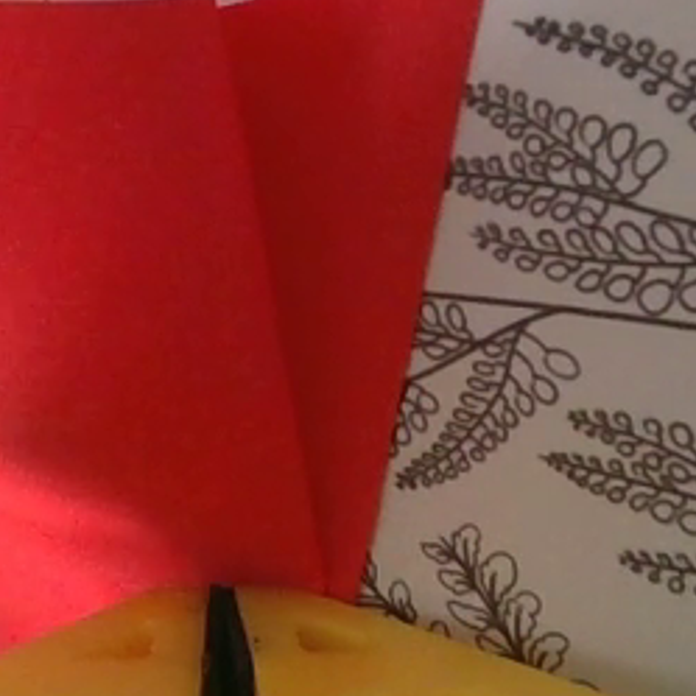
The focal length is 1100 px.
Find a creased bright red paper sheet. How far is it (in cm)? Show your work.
Pixel: (113, 384)
Edges: (90, 4), (261, 580)
Size in the image = sqrt((261 - 90)^2 + (580 - 4)^2) = 601 px
Physical size ≈ 4.7 cm
Depth = focal length * physical size / size in the image = 1100 * 4.7 / 601 = 8.6 cm
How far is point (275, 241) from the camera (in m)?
0.079
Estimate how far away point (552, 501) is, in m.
0.074
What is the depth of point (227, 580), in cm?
8.9
